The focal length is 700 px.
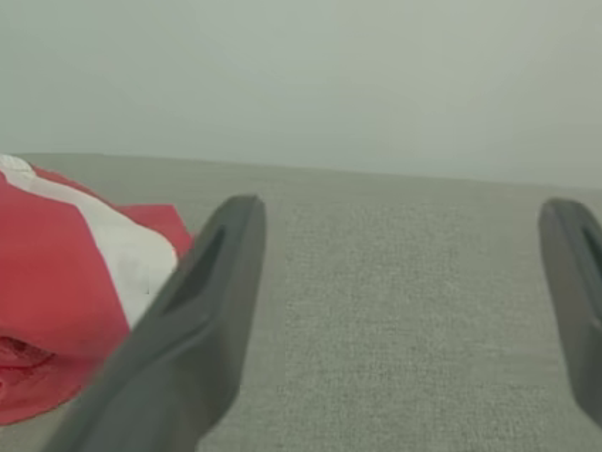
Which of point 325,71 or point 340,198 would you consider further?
point 325,71

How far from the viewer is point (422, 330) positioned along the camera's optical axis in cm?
31.2

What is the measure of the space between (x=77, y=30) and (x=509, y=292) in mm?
460

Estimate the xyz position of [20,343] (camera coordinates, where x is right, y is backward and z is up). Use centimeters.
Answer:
(-10.6, -27.5, -4.4)

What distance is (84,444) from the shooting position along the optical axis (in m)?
0.071

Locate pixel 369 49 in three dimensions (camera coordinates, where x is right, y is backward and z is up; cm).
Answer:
(6.2, -60.0, 15.8)

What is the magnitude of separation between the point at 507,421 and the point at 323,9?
42.2cm

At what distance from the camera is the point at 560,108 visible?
1.990 feet

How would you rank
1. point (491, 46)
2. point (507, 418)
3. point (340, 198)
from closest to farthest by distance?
1. point (507, 418)
2. point (340, 198)
3. point (491, 46)

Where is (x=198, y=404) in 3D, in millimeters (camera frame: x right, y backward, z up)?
(-12, -86, -22)

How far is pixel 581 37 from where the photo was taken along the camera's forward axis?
57.5 centimetres

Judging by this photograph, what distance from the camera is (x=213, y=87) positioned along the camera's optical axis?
63.1cm

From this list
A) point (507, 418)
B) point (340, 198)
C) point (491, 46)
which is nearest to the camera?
point (507, 418)

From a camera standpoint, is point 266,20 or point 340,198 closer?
point 340,198

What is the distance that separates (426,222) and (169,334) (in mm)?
334

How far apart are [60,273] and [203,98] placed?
15.52 inches

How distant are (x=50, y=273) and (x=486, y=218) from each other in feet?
0.825

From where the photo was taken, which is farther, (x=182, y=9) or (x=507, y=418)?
(x=182, y=9)

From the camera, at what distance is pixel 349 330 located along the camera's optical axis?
1.028 ft

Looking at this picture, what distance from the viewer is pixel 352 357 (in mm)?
299

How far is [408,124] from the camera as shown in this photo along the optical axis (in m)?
0.628

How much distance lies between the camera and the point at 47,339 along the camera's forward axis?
0.258m
